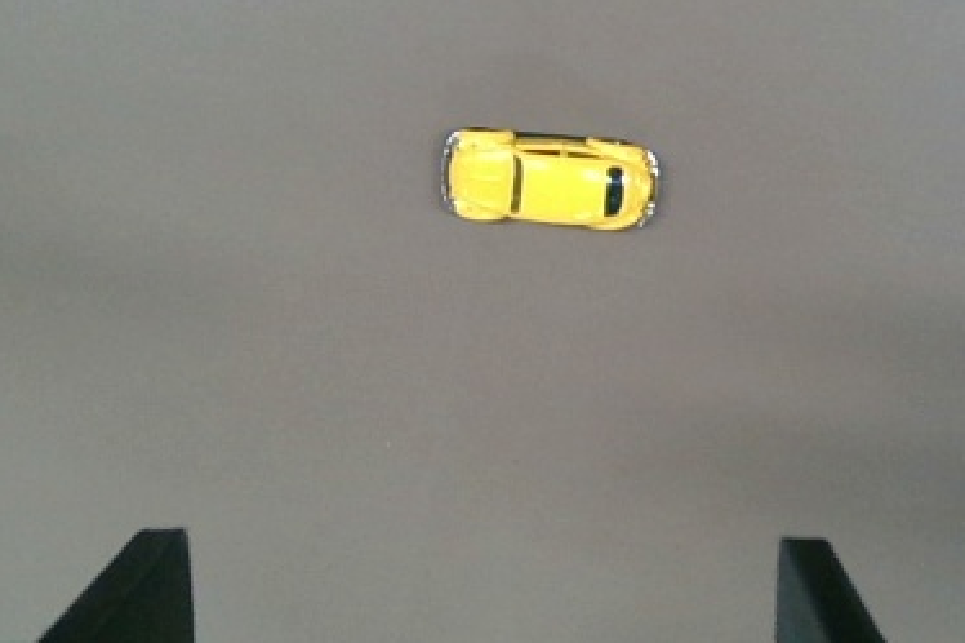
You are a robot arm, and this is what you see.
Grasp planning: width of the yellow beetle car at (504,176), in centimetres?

4.5 cm.

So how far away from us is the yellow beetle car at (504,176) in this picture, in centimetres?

50.8 cm.

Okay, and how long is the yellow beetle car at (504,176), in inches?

4.4 in.

